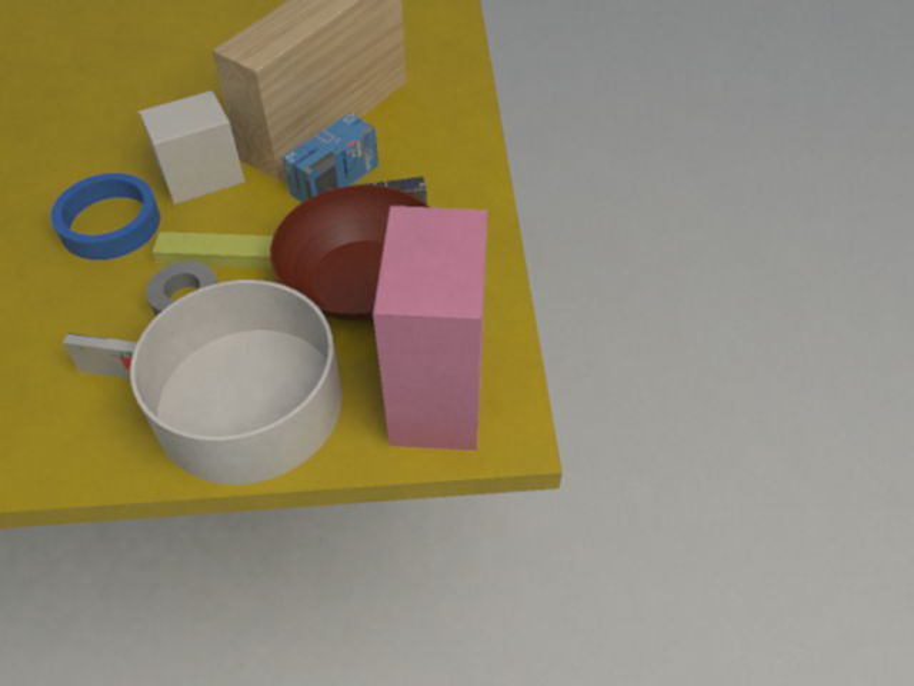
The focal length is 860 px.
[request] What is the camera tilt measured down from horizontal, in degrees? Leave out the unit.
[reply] 52
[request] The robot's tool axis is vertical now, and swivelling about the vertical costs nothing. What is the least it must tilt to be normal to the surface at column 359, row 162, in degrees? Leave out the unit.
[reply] 90
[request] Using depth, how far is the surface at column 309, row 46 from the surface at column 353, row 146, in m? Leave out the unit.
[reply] 0.10
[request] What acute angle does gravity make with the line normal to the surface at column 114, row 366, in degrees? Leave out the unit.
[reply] 90
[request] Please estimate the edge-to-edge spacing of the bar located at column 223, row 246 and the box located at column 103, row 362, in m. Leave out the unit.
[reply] 0.12
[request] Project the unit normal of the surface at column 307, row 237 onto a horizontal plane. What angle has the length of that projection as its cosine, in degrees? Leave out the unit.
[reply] 40
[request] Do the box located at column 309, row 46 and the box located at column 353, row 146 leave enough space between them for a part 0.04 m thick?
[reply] no
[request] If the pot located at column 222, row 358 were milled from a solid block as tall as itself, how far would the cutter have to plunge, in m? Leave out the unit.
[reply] 0.06
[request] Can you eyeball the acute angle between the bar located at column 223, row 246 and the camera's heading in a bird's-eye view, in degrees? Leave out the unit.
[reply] 87
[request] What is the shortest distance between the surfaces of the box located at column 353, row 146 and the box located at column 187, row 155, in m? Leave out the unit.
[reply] 0.05
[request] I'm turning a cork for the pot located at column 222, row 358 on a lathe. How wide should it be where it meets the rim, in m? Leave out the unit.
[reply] 0.15
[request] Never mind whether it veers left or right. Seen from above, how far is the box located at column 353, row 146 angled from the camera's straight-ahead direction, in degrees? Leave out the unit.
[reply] 41
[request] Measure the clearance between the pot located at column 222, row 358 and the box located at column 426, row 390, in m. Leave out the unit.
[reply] 0.04
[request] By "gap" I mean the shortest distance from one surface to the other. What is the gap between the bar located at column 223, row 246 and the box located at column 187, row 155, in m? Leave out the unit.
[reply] 0.05
